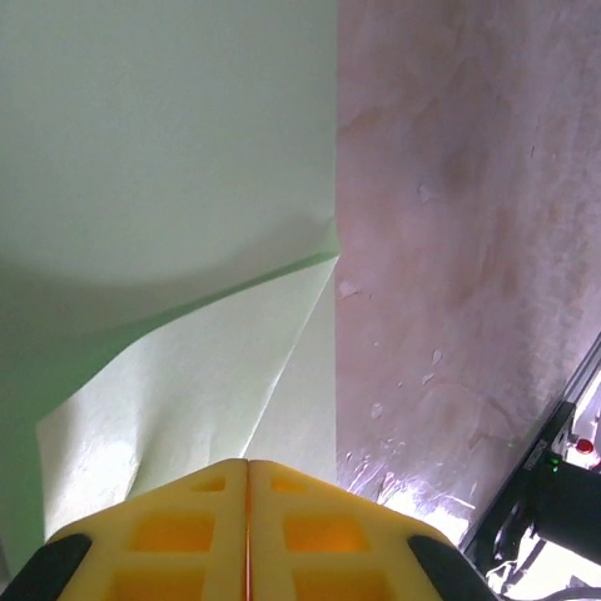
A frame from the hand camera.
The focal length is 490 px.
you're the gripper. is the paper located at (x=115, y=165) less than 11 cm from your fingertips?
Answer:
yes
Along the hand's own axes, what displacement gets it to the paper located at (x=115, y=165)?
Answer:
left: 2.3 cm, up: 5.6 cm, forward: 1.8 cm
